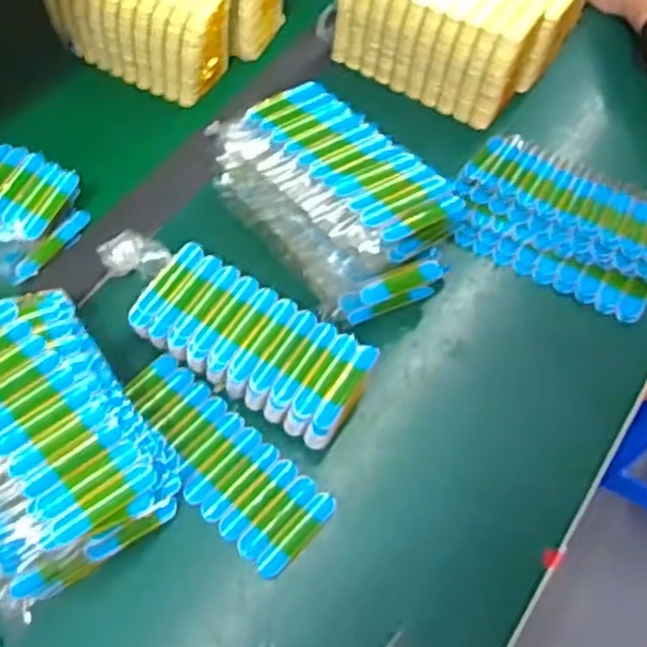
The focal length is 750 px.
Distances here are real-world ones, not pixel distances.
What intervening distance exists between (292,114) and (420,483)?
0.898 feet

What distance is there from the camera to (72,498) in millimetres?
385

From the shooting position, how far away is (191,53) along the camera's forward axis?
23.79 inches

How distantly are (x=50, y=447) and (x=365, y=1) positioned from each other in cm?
44.5

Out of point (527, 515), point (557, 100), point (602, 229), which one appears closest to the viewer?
point (527, 515)

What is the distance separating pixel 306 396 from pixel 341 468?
0.052 m

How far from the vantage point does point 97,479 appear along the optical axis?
0.395 metres

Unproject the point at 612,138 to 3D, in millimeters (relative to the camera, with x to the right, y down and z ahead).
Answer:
(240, -161, 688)

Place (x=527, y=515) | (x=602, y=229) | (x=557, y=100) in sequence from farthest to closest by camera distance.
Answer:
(x=557, y=100)
(x=602, y=229)
(x=527, y=515)

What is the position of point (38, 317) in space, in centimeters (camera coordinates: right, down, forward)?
(-18.3, -0.4, 45.6)

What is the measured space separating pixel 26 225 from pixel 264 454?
238mm

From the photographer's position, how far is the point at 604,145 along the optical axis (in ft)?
2.243

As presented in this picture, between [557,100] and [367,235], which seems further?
[557,100]

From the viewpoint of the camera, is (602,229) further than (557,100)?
No

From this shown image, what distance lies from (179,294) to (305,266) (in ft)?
0.312

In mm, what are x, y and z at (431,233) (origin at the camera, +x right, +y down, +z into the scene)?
(66, -60, 505)

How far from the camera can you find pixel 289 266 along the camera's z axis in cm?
54.6

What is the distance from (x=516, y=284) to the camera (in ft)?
1.900

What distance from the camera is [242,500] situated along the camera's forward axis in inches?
18.37

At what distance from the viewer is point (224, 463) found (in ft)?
1.564

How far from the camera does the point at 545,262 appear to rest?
58.8cm

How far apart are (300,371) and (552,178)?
27.4 cm
